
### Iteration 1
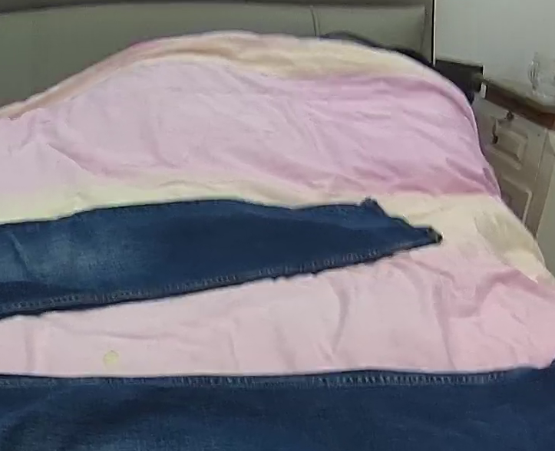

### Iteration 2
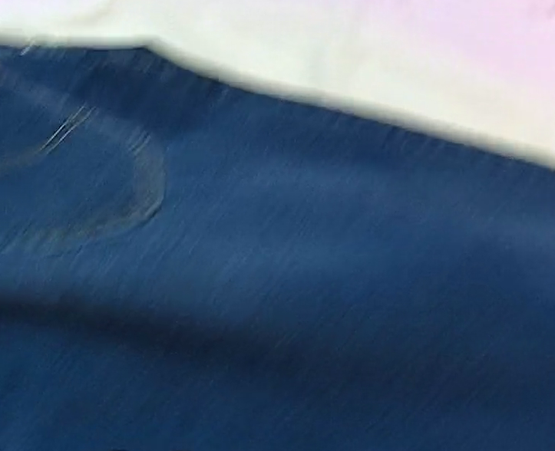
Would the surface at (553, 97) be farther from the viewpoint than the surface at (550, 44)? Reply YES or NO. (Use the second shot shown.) NO
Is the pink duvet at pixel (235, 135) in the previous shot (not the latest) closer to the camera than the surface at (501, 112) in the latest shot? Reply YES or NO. NO
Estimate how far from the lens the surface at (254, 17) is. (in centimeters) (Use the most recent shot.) 44.6 cm
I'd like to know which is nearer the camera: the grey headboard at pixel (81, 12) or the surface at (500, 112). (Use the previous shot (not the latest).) the grey headboard at pixel (81, 12)
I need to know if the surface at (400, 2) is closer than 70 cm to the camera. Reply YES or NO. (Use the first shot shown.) NO
